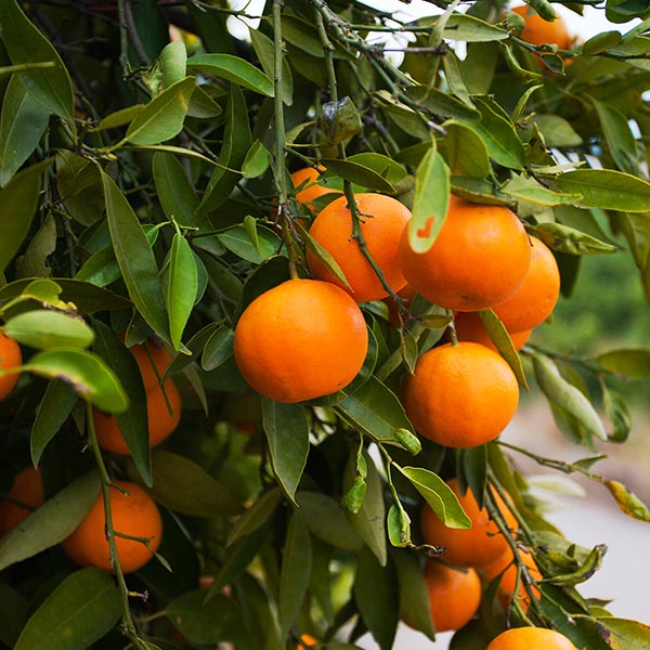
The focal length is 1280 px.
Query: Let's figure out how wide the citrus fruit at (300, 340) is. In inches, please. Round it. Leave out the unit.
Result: 3
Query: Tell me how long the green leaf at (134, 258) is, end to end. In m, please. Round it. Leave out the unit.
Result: 0.09
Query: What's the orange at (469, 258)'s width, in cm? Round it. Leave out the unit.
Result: 6
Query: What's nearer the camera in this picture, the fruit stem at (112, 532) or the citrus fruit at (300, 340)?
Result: citrus fruit
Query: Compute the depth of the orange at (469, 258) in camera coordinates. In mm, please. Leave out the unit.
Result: 640
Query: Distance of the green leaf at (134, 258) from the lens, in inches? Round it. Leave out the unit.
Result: 26
